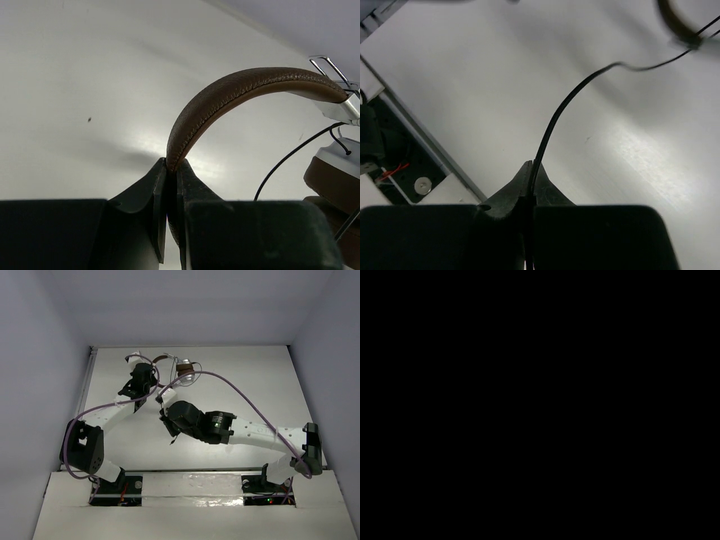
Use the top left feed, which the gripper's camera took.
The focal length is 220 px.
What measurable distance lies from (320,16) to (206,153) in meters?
0.34

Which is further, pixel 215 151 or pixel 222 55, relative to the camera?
pixel 222 55

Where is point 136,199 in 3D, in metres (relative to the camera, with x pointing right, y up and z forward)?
(-0.016, -0.022, 0.080)

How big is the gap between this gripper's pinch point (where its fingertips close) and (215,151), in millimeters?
205

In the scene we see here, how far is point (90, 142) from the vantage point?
0.28 metres

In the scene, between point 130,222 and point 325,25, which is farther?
point 325,25

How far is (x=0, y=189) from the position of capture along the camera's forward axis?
0.765 feet

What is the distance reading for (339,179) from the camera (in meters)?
0.16

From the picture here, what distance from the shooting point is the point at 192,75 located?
358 millimetres

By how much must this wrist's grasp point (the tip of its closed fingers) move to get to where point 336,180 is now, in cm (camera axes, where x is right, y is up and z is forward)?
(12.0, -1.5, 1.1)

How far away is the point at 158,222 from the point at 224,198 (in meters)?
0.27

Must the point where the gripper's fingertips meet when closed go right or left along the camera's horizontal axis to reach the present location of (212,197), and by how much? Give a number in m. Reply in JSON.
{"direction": "right", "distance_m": 0.018}

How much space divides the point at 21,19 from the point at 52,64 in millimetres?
66

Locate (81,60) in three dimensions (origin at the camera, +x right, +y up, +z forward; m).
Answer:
(-0.135, 0.104, 0.294)

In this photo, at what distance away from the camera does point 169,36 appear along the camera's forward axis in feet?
1.17

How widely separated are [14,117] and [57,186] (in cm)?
9.4

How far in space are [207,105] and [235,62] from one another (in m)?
0.32

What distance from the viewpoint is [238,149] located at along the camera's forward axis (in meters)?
0.36

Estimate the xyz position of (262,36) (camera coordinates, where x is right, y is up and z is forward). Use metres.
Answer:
(0.166, 0.208, 0.445)

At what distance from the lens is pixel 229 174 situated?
347 mm

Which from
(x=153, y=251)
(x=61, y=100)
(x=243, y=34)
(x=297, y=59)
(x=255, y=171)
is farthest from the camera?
(x=297, y=59)

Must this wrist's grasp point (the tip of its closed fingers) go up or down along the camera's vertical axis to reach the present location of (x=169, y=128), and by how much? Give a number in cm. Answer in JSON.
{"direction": "up", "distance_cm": 3.0}

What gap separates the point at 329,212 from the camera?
0.17m

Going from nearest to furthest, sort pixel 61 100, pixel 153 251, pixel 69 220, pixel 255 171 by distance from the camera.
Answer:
1. pixel 69 220
2. pixel 153 251
3. pixel 61 100
4. pixel 255 171

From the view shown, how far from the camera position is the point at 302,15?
1.354 ft

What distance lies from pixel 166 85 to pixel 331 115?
231mm
